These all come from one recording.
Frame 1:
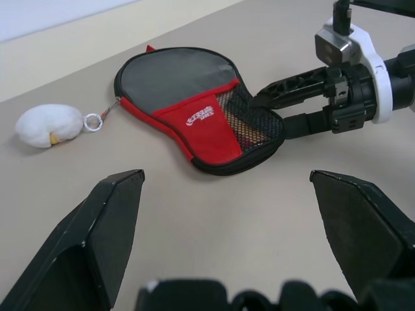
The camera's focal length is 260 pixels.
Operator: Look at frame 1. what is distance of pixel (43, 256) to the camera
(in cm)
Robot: Maybe 5.7cm.
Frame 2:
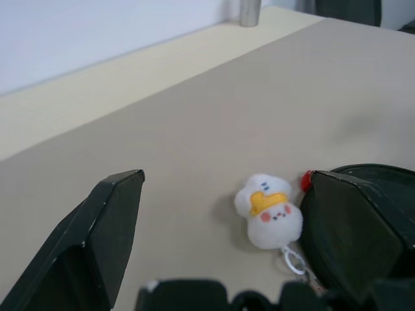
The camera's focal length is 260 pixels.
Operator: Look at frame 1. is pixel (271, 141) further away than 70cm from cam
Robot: nope
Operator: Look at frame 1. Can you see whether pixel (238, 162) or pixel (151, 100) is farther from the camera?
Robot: Pixel (151, 100), I'd say.
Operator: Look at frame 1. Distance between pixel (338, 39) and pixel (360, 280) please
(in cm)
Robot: 24.5cm or so.
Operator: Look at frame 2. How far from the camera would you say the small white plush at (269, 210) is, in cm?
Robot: About 21.8cm.
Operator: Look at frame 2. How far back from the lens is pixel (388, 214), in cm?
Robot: The camera is 6.5cm from pixel (388, 214).
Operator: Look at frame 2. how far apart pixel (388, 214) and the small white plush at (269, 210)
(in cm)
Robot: About 15.6cm apart.
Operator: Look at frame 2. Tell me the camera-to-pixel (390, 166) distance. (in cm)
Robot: I'd say 27.3cm.
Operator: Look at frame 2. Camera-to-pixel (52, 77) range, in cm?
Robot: Roughly 46.4cm.
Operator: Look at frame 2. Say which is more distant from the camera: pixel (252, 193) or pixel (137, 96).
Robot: Probably pixel (137, 96).
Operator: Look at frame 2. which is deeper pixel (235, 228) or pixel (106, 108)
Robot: I think pixel (106, 108).
